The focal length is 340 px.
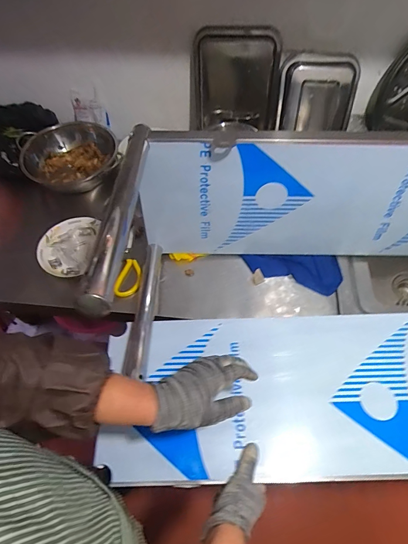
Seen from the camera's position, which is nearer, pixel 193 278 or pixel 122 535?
pixel 122 535

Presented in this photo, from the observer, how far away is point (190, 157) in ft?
2.04

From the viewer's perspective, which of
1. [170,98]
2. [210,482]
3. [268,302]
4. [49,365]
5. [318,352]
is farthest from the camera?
[170,98]

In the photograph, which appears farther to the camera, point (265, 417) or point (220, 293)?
point (220, 293)

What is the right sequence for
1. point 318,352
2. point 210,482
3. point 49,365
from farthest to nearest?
point 318,352 → point 210,482 → point 49,365

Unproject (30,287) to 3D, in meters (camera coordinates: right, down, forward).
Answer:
(-0.399, 0.036, 0.770)

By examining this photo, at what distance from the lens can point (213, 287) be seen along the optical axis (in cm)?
77.5

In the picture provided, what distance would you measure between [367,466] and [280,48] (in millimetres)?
925

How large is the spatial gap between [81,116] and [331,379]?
1.06 metres

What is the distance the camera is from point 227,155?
608mm

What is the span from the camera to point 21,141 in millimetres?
1058

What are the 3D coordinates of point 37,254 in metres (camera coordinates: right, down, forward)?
(-0.409, -0.042, 0.821)

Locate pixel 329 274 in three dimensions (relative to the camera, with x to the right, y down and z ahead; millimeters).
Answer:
(290, 5, 777)

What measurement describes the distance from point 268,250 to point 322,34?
54.1 cm

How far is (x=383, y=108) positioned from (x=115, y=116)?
2.597ft

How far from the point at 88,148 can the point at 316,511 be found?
1488mm

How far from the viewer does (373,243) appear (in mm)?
771

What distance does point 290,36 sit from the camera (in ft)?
2.69

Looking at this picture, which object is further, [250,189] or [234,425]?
[250,189]

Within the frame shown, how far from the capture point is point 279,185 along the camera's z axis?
2.163 feet

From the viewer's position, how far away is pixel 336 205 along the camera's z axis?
28.22 inches

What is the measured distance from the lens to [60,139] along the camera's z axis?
1.07 m

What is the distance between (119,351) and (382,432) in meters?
0.50
